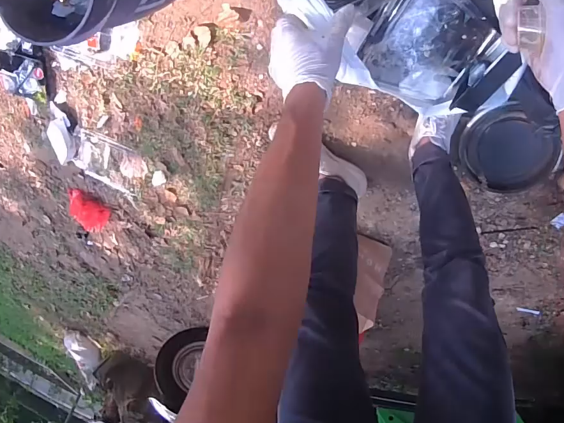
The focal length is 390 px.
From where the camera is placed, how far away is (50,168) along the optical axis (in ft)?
5.162

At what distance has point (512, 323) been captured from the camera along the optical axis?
1.438m

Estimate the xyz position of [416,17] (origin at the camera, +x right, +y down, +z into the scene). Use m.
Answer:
(0.185, -0.276, 0.484)

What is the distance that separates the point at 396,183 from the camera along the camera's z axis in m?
1.094

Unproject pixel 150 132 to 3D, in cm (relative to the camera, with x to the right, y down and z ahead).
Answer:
(-42.6, -25.2, 119.8)

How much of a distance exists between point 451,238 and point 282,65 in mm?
415

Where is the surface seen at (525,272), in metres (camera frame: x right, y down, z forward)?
(0.871, 0.221, 1.205)

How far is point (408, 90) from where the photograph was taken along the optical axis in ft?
1.991

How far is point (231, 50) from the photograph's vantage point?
933mm

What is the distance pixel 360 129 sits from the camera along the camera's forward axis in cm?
100.0

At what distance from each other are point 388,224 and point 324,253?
0.503m

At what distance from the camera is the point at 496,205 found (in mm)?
1043

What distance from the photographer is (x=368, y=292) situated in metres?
1.086

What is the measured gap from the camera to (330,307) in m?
0.668

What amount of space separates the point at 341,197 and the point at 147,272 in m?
1.333
